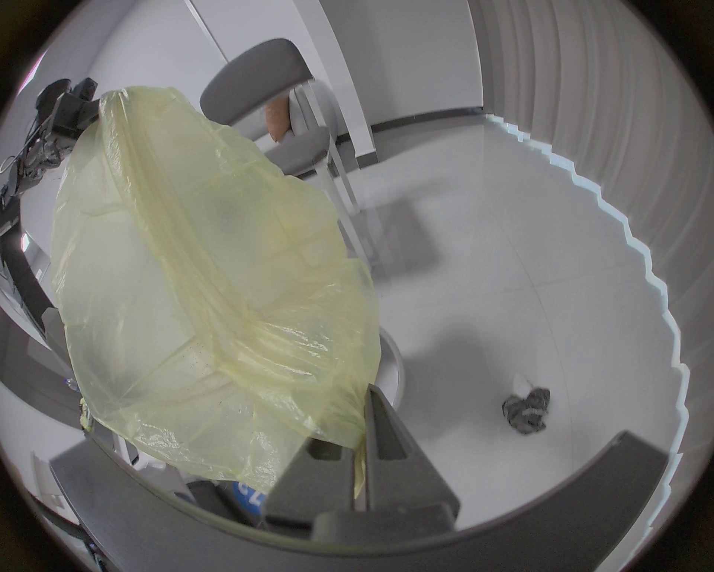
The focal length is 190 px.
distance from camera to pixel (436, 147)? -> 106.0 centimeters.
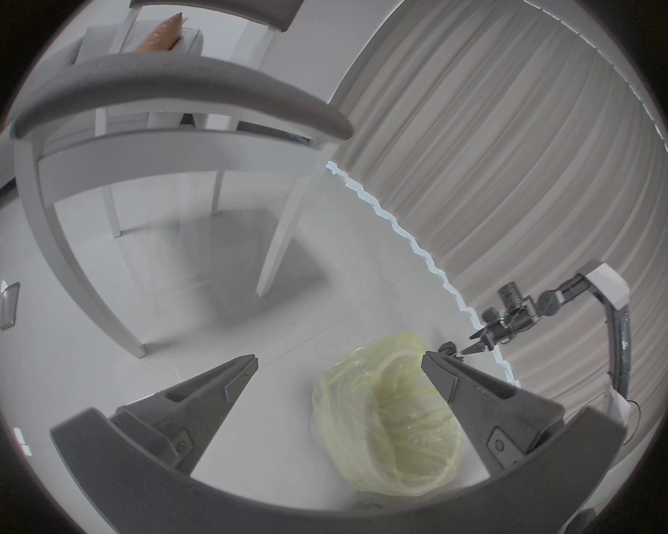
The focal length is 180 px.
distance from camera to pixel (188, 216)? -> 49.8 centimeters.
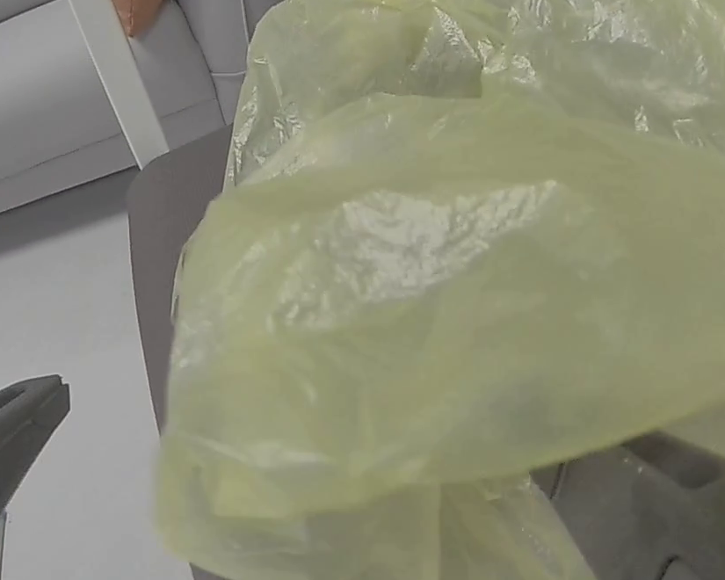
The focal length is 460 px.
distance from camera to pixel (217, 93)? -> 74.1 centimeters.
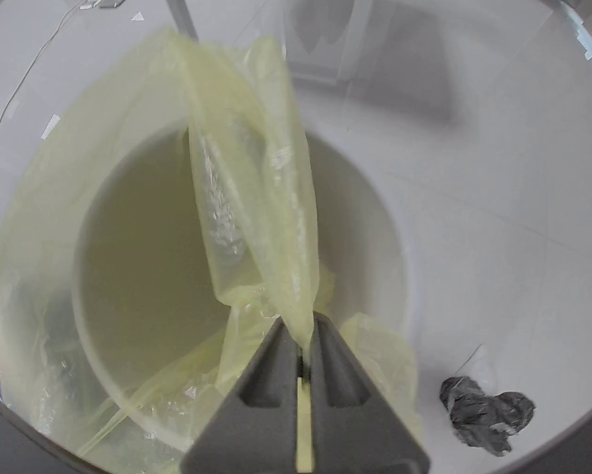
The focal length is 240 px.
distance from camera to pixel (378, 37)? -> 42.6 centimeters.
